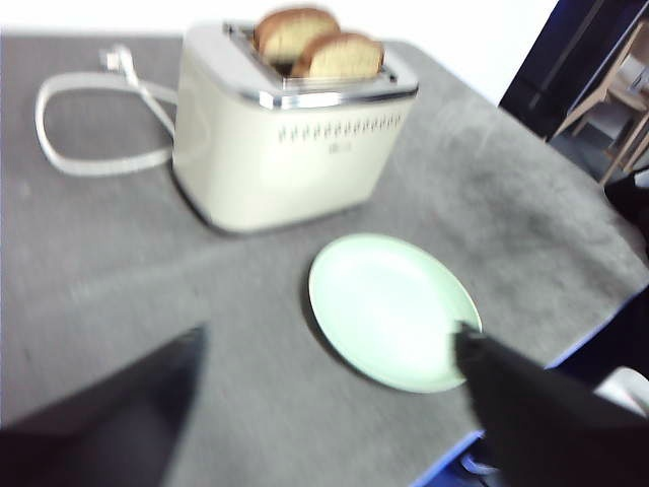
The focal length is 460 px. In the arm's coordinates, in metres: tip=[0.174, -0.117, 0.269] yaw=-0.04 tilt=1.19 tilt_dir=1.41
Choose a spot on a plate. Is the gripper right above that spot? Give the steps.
Plate: pixel (388, 304)
Going straight down, the gripper lands: below the image
Gap right in the image ≈ 0.148 m
Gap up in the image ≈ 0.255 m
Image right, in the arm's axes = (cos(yaw), sin(yaw)) = (cos(-0.04), sin(-0.04)) = (0.999, -0.040)
Image up, in the arm's axes = (-sin(yaw), cos(yaw)) = (0.040, 0.999)
Move = gap right * image right + gap up * image up = 0.148 * (0.999, -0.040) + 0.255 * (0.040, 0.999) = (0.158, 0.249) m
Goal = tip + move = (0.174, -0.117) + (0.158, 0.249) = (0.332, 0.132) m
Length of the move = sqrt(0.158^2 + 0.249^2) = 0.295 m
Lined up (within 0.02 m)? 0.295 >= 0.02, so no
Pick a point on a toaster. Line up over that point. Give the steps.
Toaster: pixel (276, 149)
Going straight down, the gripper lands: below the image
Gap right in the image ≈ -0.015 m
Gap up in the image ≈ 0.308 m
Image right, in the arm's axes = (cos(yaw), sin(yaw)) = (cos(-0.04), sin(-0.04)) = (0.999, -0.040)
Image up, in the arm's axes = (-sin(yaw), cos(yaw)) = (0.040, 0.999)
Move = gap right * image right + gap up * image up = -0.015 * (0.999, -0.040) + 0.308 * (0.040, 0.999) = (-0.003, 0.308) m
Goal = tip + move = (0.174, -0.117) + (-0.003, 0.308) = (0.171, 0.191) m
Length of the move = sqrt((-0.003)^2 + 0.308^2) = 0.308 m
Already lined up (within 0.02 m)? 0.308 >= 0.02, so no
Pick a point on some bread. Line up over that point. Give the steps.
Bread: pixel (339, 55)
Going straight down, the gripper lands: below the image
Gap right in the image ≈ 0.024 m
Gap up in the image ≈ 0.371 m
Image right, in the arm's axes = (cos(yaw), sin(yaw)) = (cos(-0.04), sin(-0.04)) = (0.999, -0.040)
Image up, in the arm's axes = (-sin(yaw), cos(yaw)) = (0.040, 0.999)
Move = gap right * image right + gap up * image up = 0.024 * (0.999, -0.040) + 0.371 * (0.040, 0.999) = (0.039, 0.370) m
Goal = tip + move = (0.174, -0.117) + (0.039, 0.370) = (0.213, 0.253) m
Length of the move = sqrt(0.039^2 + 0.370^2) = 0.372 m
Already lined up (within 0.02 m)? 0.372 >= 0.02, so no
